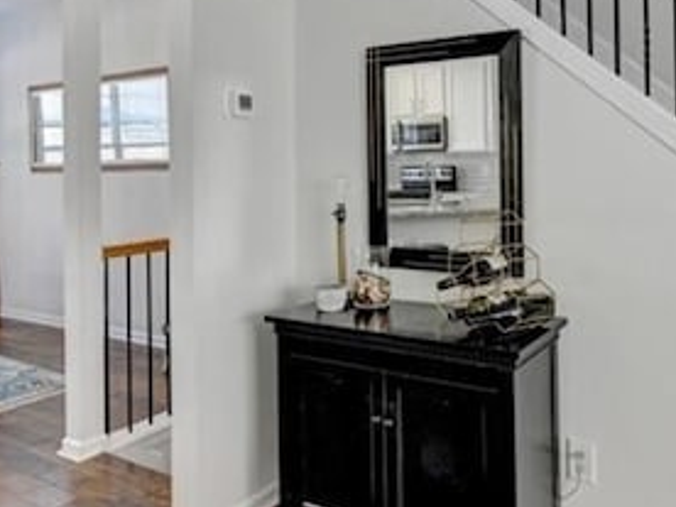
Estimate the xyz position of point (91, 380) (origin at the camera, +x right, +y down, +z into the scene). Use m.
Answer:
(-1.15, 0.57, 3.45)

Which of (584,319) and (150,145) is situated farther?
(150,145)

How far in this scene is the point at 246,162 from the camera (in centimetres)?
260

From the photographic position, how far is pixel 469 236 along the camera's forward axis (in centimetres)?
241

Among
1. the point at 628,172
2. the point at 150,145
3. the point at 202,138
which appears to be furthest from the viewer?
the point at 150,145

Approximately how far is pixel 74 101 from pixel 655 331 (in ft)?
8.92

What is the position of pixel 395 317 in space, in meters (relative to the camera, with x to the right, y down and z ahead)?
(0.20, 0.20, 2.34)

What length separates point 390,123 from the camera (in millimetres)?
2512

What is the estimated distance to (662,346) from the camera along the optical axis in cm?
206

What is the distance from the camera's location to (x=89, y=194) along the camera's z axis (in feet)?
11.1

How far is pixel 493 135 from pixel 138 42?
146 inches

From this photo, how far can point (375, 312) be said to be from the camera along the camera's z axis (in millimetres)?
2421

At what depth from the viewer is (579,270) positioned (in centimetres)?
218

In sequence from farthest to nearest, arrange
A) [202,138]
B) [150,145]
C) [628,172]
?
1. [150,145]
2. [202,138]
3. [628,172]

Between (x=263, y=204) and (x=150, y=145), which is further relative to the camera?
(x=150, y=145)

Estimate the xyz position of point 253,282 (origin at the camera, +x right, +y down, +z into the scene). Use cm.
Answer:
(-31, 9, 268)

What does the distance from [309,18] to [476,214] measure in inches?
41.5

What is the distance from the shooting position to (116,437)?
3.62m

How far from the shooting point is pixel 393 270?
2608 mm

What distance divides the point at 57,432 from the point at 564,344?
2.69 meters

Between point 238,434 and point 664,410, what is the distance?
150 cm

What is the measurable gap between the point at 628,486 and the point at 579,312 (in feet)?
1.78

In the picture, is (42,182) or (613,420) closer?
(613,420)
